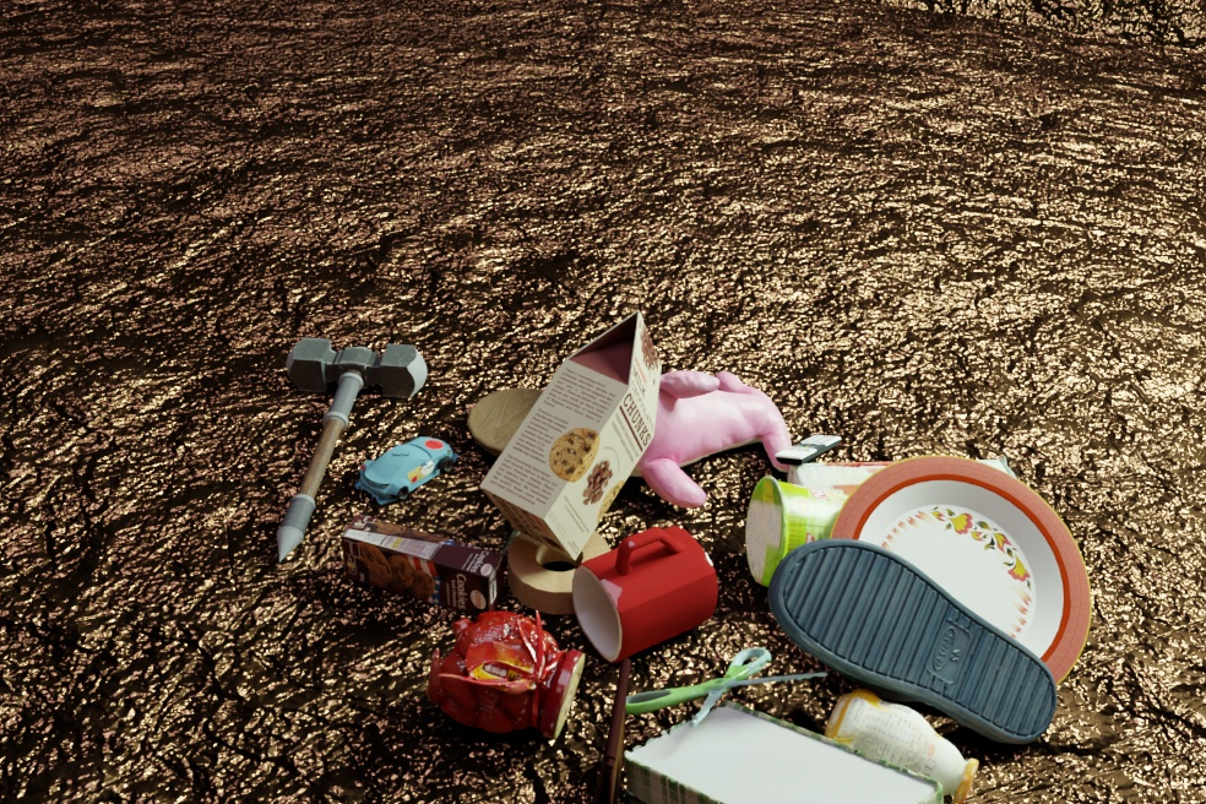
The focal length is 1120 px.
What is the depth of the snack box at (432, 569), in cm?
99.2
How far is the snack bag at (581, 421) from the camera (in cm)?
100.4
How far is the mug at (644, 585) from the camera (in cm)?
94.3
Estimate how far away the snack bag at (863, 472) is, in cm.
111.2
